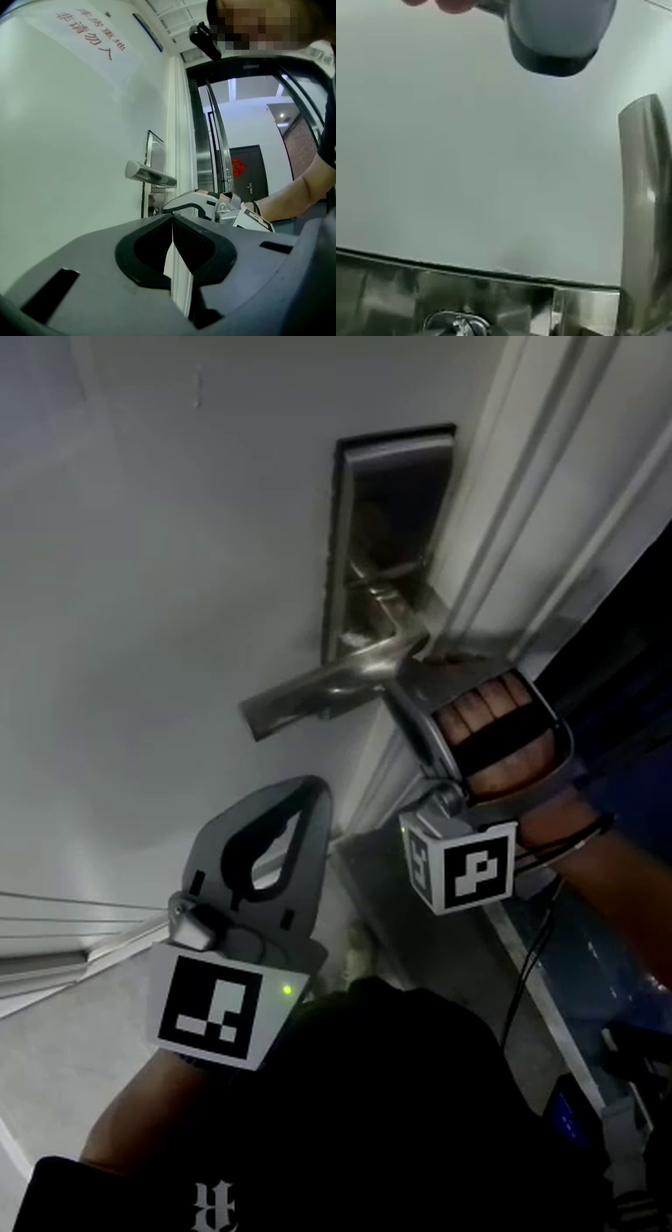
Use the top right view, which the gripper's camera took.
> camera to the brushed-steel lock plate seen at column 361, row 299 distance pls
The brushed-steel lock plate seen at column 361, row 299 is at a depth of 11 centimetres.
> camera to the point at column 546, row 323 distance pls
The point at column 546, row 323 is at a depth of 11 centimetres.
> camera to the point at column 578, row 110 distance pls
The point at column 578, row 110 is at a depth of 20 centimetres.
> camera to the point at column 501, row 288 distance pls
The point at column 501, row 288 is at a depth of 12 centimetres.
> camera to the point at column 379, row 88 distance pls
The point at column 379, row 88 is at a depth of 20 centimetres.
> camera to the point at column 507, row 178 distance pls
The point at column 507, row 178 is at a depth of 16 centimetres.
